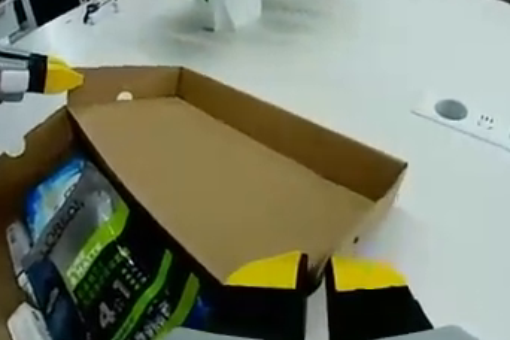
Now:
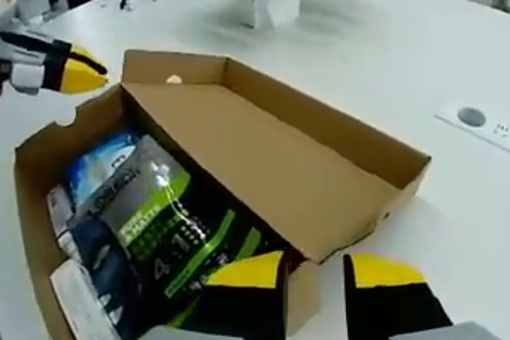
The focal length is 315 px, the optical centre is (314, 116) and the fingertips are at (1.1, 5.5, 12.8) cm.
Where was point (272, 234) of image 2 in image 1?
[210, 280]
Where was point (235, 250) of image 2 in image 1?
[176, 297]
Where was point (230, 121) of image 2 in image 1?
[179, 139]
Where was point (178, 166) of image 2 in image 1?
[118, 198]
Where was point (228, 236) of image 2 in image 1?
[168, 280]
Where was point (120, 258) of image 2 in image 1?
[67, 303]
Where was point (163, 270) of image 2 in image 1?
[108, 318]
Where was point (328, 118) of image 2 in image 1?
[290, 126]
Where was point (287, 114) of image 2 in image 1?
[245, 124]
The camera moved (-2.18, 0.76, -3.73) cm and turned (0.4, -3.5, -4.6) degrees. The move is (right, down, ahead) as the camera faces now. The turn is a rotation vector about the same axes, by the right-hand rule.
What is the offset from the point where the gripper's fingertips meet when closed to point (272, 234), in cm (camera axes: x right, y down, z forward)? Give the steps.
In image 1: (210, 280)
Lens distortion: too large to triangulate
Depth by eye: about 16.6 cm
Right of the camera: about -2.3 cm
Down from the camera: about 6.6 cm
Offset = (right, down, depth) - fingertips = (-2.3, 6.6, 16.6) - (1.1, 5.5, 12.8) = (-3.4, 1.1, 3.8) cm
Is that point where the fingertips would close? no
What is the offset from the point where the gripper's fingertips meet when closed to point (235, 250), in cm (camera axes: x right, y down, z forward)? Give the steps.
In image 1: (176, 297)
Lens distortion: too large to triangulate
Depth by eye: about 16.8 cm
Right of the camera: about -4.6 cm
Down from the camera: about 7.8 cm
Offset = (right, down, depth) - fingertips = (-4.6, 7.8, 16.8) - (1.1, 5.5, 12.8) = (-5.7, 2.3, 4.0) cm
Is that point where the fingertips would close? no
